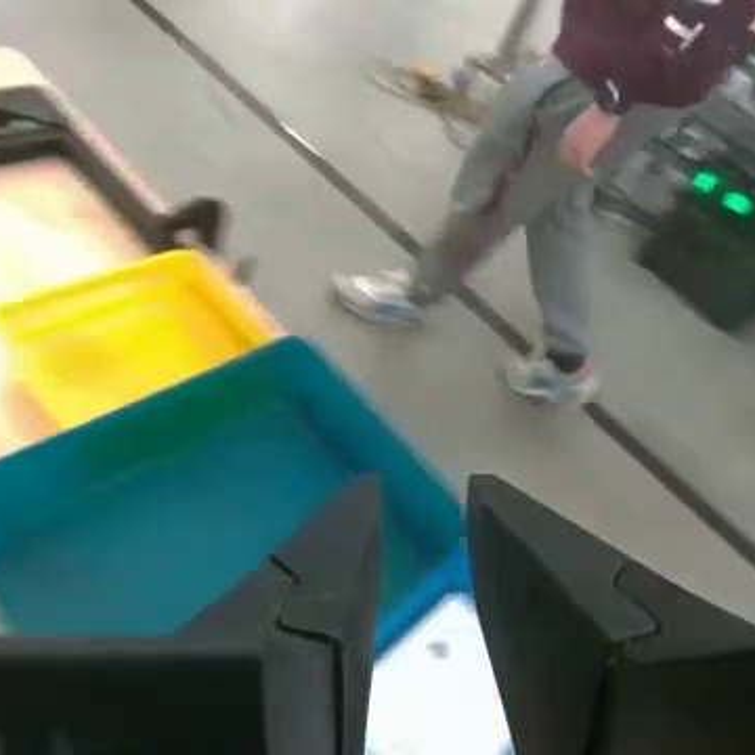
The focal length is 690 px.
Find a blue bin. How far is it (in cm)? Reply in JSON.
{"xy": [114, 525], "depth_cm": 41.7}
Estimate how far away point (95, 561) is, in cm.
40.0
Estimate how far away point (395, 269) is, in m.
2.18
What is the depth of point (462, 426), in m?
1.83
